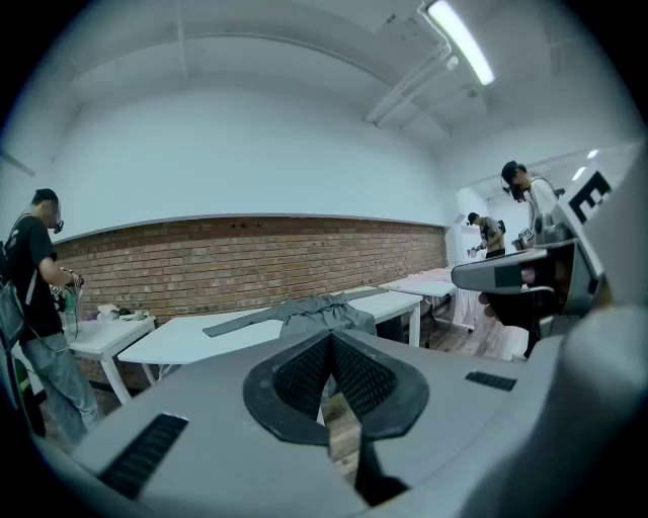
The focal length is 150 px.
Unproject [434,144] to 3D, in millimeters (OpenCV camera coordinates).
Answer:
(2203, -2346, 2330)

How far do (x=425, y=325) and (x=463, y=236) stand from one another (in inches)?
70.67

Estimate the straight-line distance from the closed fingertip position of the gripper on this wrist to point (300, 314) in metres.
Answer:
0.71

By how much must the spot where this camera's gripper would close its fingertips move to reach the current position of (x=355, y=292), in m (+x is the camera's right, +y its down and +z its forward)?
(0.213, 0.227, 1.068)

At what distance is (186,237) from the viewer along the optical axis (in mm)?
879

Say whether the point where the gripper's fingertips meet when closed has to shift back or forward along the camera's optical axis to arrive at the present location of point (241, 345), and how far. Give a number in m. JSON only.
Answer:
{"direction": "forward", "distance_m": 0.411}

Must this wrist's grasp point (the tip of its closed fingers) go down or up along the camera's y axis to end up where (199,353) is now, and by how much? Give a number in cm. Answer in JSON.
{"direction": "down", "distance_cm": 31.7}

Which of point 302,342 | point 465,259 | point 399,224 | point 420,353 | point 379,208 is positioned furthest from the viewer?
point 465,259

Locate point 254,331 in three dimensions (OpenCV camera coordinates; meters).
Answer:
(-0.353, 0.357, 0.653)

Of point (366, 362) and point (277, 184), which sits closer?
point (366, 362)

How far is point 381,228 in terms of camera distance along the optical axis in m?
1.68

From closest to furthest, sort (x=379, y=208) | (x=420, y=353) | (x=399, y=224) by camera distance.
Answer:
1. (x=420, y=353)
2. (x=379, y=208)
3. (x=399, y=224)

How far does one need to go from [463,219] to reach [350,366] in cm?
339.7

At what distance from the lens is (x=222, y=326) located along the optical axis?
68.7cm

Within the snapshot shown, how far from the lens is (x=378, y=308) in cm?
80.5

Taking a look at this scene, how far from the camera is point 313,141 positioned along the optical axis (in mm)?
1202

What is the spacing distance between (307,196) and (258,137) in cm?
66.2

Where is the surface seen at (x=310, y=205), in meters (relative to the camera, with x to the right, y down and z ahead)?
(-0.139, -0.409, 1.165)

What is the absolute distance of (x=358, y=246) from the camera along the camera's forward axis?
152.2 centimetres

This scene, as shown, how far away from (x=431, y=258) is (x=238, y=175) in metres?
2.67

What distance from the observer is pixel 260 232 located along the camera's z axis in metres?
1.12

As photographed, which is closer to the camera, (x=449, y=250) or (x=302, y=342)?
(x=302, y=342)

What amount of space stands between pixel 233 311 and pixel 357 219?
132.8 cm

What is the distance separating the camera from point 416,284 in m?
1.17

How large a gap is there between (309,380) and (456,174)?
3.62 metres

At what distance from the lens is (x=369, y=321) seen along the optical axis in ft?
2.27

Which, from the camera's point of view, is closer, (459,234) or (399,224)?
(399,224)
